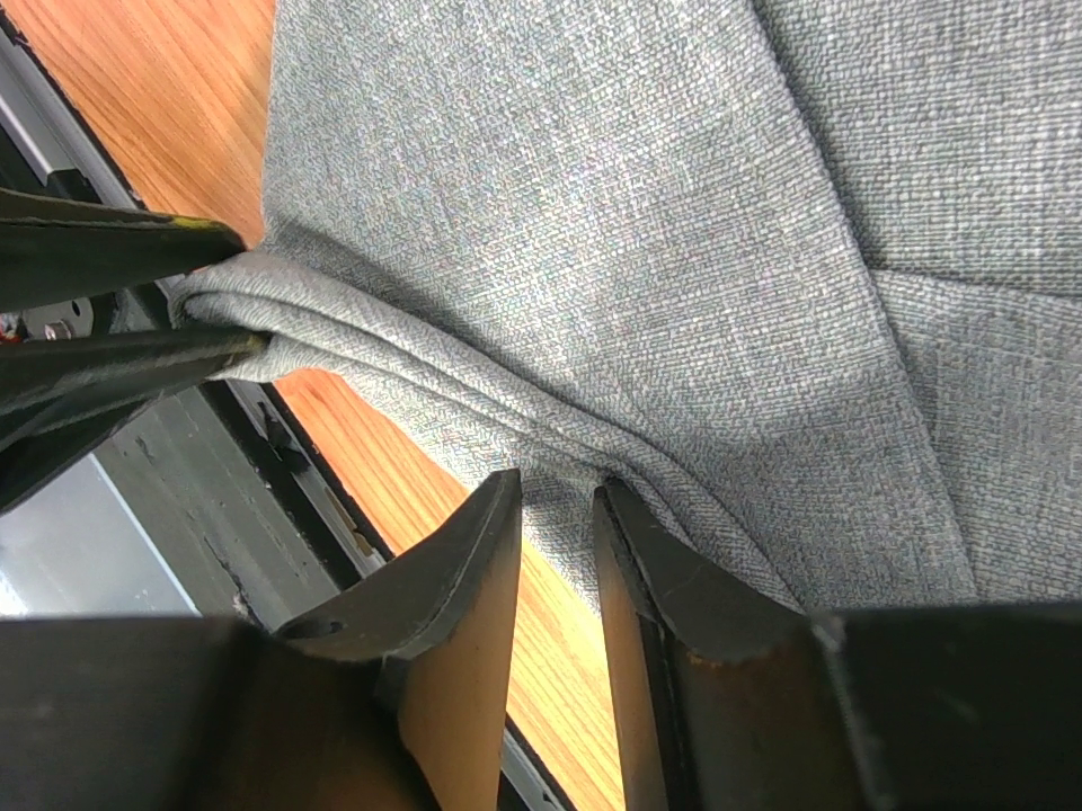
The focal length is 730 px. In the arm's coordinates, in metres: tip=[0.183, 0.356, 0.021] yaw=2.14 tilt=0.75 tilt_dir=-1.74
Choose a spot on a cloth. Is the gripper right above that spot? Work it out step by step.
Cloth: at (924, 373)
Where the gripper would land: (565, 486)
Gap right in the picture ~ 0.062 m
Gap up in the picture ~ 0.038 m
Picture right, in the arm's axes = (cos(yaw), sin(yaw)) = (cos(2.14), sin(2.14)) = (-0.539, 0.842)
Picture up, in the arm's axes = (-sin(yaw), cos(yaw)) = (-0.842, -0.539)
Move = gap right * picture right + gap up * picture up = 0.062 * (-0.539, 0.842) + 0.038 * (-0.842, -0.539) = (-0.065, 0.032) m
New position = tip + move = (0.183, 0.356) + (-0.065, 0.032) = (0.118, 0.388) m
Length of the move = sqrt((-0.065)**2 + 0.032**2) = 0.072 m
Lined up (within 0.02 m)? 0.072 >= 0.02, so no
